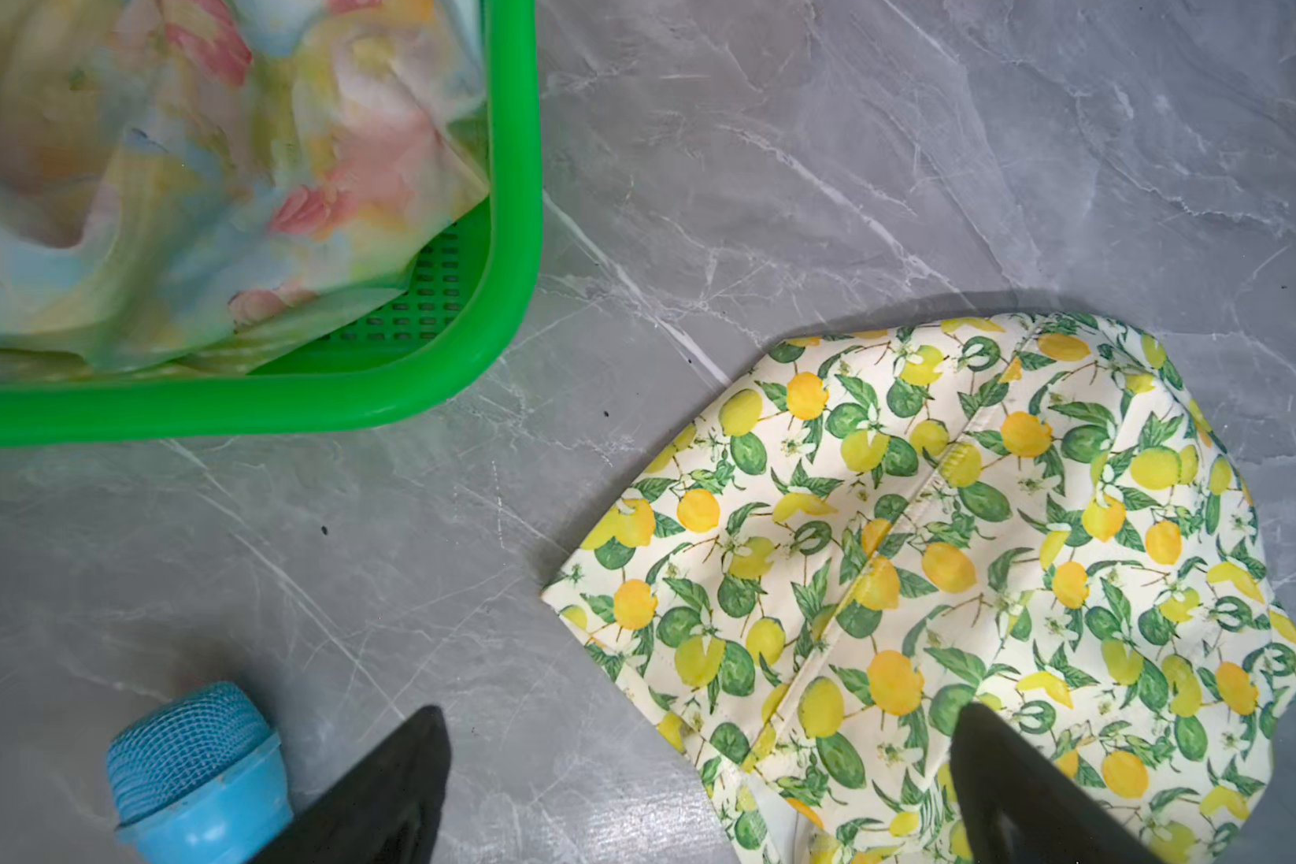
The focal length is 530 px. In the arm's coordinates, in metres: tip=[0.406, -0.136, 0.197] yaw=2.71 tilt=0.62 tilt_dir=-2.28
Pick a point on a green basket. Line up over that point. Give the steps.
Green basket: at (509, 216)
Spot straight below the gripper: (640, 588)
Offset right in the image ≈ -0.052 m
Offset up in the image ≈ 0.129 m
Image right, in the arm's axes = (cos(yaw), sin(yaw)) = (cos(2.71), sin(2.71)) = (-0.908, 0.418)
Image up, in the arm's axes = (-sin(yaw), cos(yaw)) = (-0.418, -0.908)
Move = offset right · image right + offset up · image up = -0.052 · (-0.908, 0.418) + 0.129 · (-0.418, -0.908) = (-0.007, -0.139) m
New position = tip + move = (0.406, -0.136) + (-0.007, -0.139) = (0.399, -0.275) m
Distance to move = √((-0.007)² + (-0.139)²) = 0.139 m
Lined up to begin with (within 0.02 m)? 0.139 ≥ 0.02, so no
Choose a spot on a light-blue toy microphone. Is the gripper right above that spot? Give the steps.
Light-blue toy microphone: at (198, 779)
Spot straight below the gripper: (640, 588)
Offset right in the image ≈ -0.164 m
Offset up in the image ≈ -0.056 m
Image right, in the arm's axes = (cos(yaw), sin(yaw)) = (cos(2.71), sin(2.71)) = (-0.908, 0.418)
Image up, in the arm's axes = (-sin(yaw), cos(yaw)) = (-0.418, -0.908)
Move = offset right · image right + offset up · image up = -0.164 · (-0.908, 0.418) + (-0.056) · (-0.418, -0.908) = (0.172, -0.018) m
New position = tip + move = (0.406, -0.136) + (0.172, -0.018) = (0.578, -0.154) m
Distance to move = √(0.172² + (-0.018)²) = 0.173 m
Lined up (within 0.02 m)? 0.173 ≥ 0.02, so no
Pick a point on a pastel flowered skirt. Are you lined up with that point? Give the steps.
Pastel flowered skirt: at (213, 176)
Spot straight below the gripper: (640, 588)
Offset right in the image ≈ -0.169 m
Offset up in the image ≈ 0.156 m
Image right, in the arm's axes = (cos(yaw), sin(yaw)) = (cos(2.71), sin(2.71)) = (-0.908, 0.418)
Image up, in the arm's axes = (-sin(yaw), cos(yaw)) = (-0.418, -0.908)
Move = offset right · image right + offset up · image up = -0.169 · (-0.908, 0.418) + 0.156 · (-0.418, -0.908) = (0.088, -0.212) m
New position = tip + move = (0.406, -0.136) + (0.088, -0.212) = (0.494, -0.348) m
Distance to move = √(0.088² + (-0.212)²) = 0.230 m
Lined up (within 0.02 m)? 0.230 ≥ 0.02, so no
